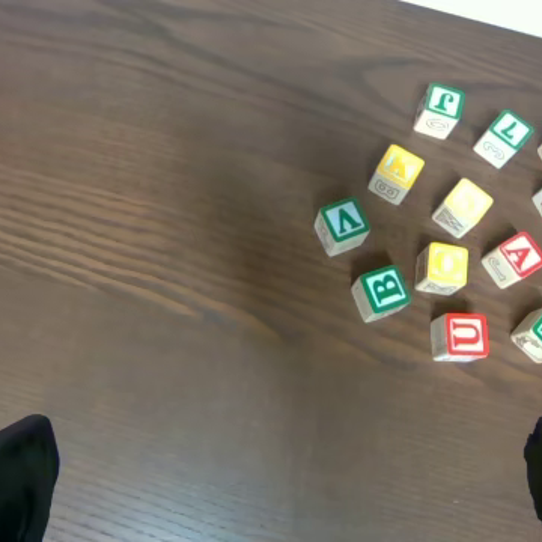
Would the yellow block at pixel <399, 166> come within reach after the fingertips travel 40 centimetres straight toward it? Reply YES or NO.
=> YES
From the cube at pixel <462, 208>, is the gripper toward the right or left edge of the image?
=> left
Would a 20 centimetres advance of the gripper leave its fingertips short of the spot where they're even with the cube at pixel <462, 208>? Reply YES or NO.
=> YES
